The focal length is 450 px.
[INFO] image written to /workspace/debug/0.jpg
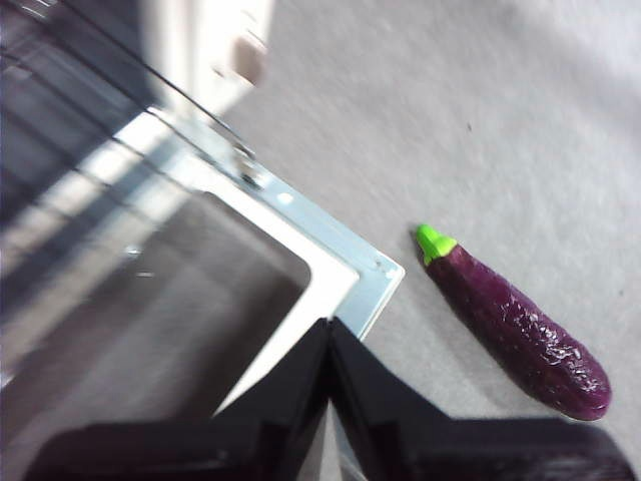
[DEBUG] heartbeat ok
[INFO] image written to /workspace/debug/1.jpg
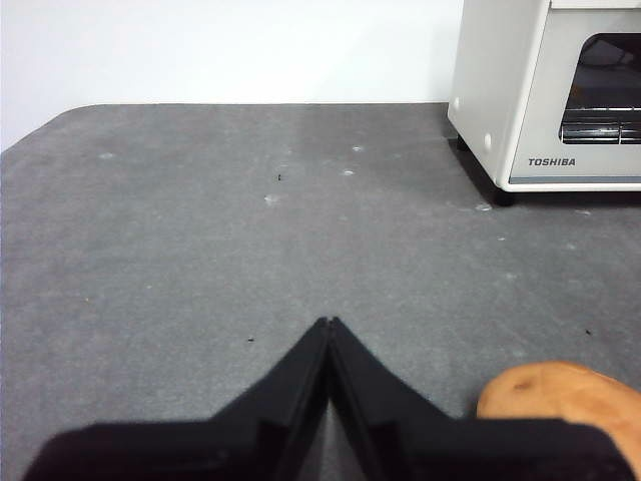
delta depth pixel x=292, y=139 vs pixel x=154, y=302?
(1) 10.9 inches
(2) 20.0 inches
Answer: (1)
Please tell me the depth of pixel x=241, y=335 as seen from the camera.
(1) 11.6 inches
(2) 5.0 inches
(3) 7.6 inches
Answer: (1)
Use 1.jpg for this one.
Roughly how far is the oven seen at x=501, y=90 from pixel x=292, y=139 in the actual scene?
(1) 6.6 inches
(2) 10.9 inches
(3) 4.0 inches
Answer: (2)
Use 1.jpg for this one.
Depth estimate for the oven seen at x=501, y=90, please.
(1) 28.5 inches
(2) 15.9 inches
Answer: (2)
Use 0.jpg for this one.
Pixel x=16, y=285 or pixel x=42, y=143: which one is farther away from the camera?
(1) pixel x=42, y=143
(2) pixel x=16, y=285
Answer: (1)
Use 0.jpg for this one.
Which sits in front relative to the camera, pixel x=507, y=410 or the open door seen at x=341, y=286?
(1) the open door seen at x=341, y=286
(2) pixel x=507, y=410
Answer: (1)
